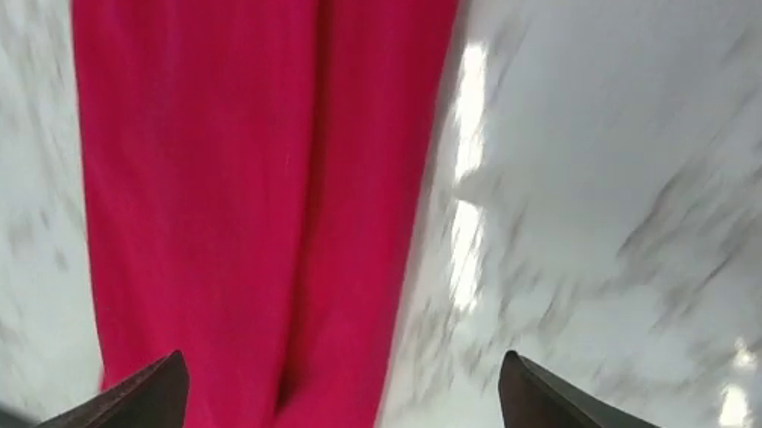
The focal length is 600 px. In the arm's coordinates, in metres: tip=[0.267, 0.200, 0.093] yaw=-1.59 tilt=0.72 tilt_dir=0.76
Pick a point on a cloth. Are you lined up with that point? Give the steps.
Cloth: at (258, 61)
Spot straight below the gripper: (464, 269)
Gap right in the image ~ -0.079 m
Gap up in the image ~ 0.071 m
Image right, in the arm's axes = (cos(yaw), sin(yaw)) = (cos(-1.59), sin(-1.59)) = (-0.019, -1.000)
Image up, in the arm's axes = (-sin(yaw), cos(yaw)) = (1.000, -0.019)
Move = gap right * image right + gap up * image up = -0.079 * (-0.019, -1.000) + 0.071 * (1.000, -0.019) = (0.073, 0.078) m
New position = tip + move = (0.267, 0.200) + (0.073, 0.078) = (0.340, 0.278) m
Length of the move = sqrt(0.073**2 + 0.078**2) = 0.107 m
Lined up (within 0.02 m)? 0.107 >= 0.02, so no
